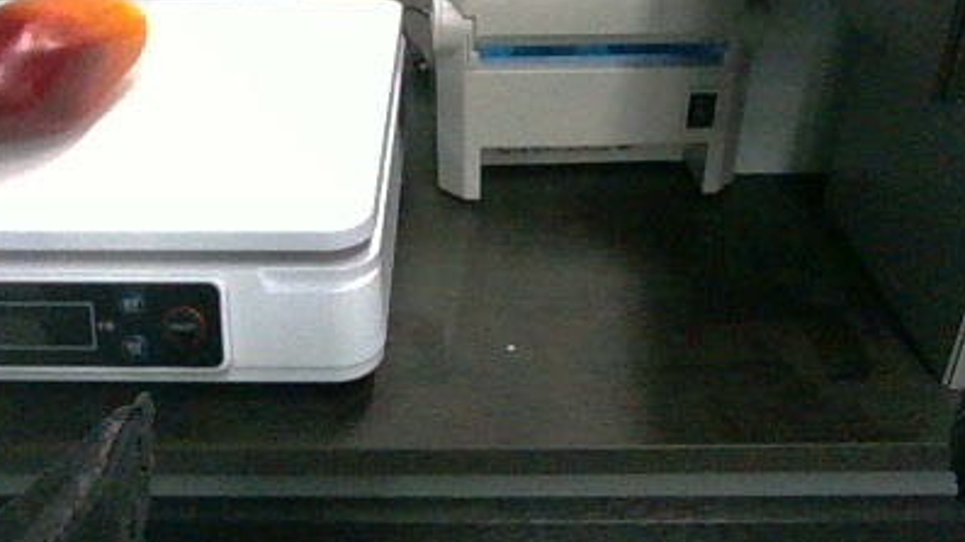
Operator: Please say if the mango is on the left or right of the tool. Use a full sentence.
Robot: The lateral correction needed for the mango is to the left.
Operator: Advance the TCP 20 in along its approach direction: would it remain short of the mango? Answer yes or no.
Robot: No.
